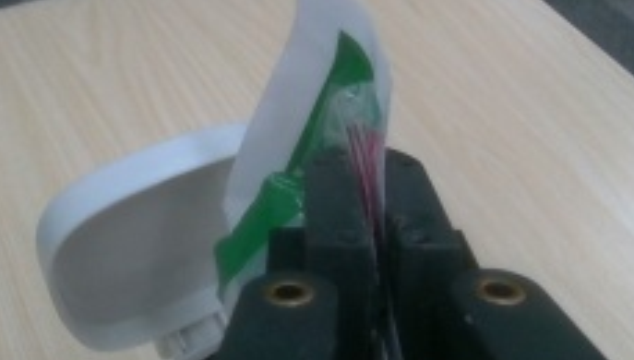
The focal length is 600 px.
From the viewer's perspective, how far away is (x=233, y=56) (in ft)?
1.378

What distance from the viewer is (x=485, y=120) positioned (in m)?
0.415

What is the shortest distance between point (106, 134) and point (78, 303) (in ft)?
0.746

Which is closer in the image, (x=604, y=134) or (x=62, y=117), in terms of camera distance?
(x=62, y=117)

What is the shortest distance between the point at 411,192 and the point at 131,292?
10.5 centimetres

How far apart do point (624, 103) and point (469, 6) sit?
0.139 m

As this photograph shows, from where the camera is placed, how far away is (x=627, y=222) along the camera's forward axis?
381mm

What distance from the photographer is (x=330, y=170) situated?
103mm

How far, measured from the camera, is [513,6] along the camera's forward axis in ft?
1.626

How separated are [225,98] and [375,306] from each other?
33.0 cm

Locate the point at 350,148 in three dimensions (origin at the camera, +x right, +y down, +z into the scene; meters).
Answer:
(0.006, -0.006, 0.110)

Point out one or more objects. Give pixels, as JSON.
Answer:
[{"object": "white-and-green sheet", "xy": [311, 123]}]

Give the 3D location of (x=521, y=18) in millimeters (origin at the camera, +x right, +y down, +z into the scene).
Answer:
(167, -132, 489)

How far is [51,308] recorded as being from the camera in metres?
0.302

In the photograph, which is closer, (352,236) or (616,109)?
(352,236)

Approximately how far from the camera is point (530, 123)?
42.0 cm

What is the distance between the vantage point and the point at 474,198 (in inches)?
14.82

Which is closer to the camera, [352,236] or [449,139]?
[352,236]
